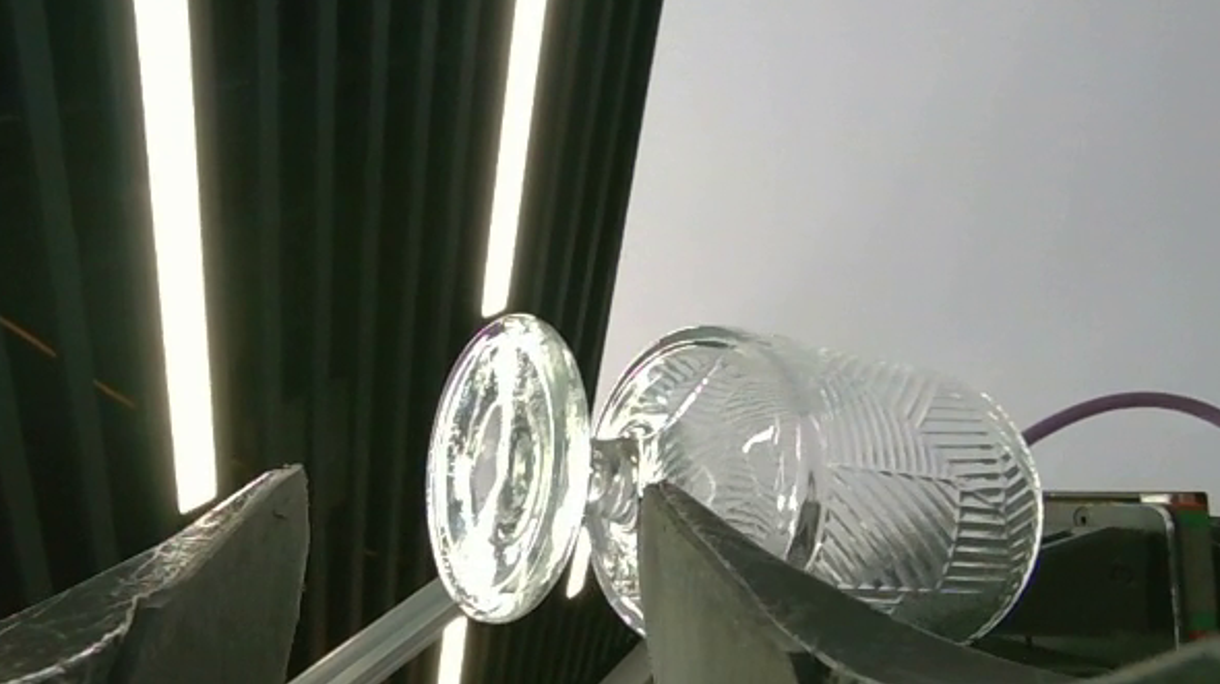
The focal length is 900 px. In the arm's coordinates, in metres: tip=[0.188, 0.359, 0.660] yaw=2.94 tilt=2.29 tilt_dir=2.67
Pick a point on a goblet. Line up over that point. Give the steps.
Goblet: at (852, 455)
Spot straight below the gripper: (476, 506)
Gap right in the image ≈ 0.062 m
Gap up in the image ≈ 0.007 m
Image right, in the arm's axes = (cos(yaw), sin(yaw)) = (cos(2.94), sin(2.94)) = (-0.980, 0.200)
Image up, in the arm's axes = (-sin(yaw), cos(yaw)) = (-0.200, -0.980)
Move = gap right · image right + gap up · image up = 0.062 · (-0.980, 0.200) + 0.007 · (-0.200, -0.980) = (-0.062, 0.006) m
New position = tip + move = (0.188, 0.359) + (-0.062, 0.006) = (0.126, 0.365) m
Length of the move = √((-0.062)² + 0.006²) = 0.062 m
Lined up to begin with (within 0.02 m)? 0.062 ≥ 0.02, so no
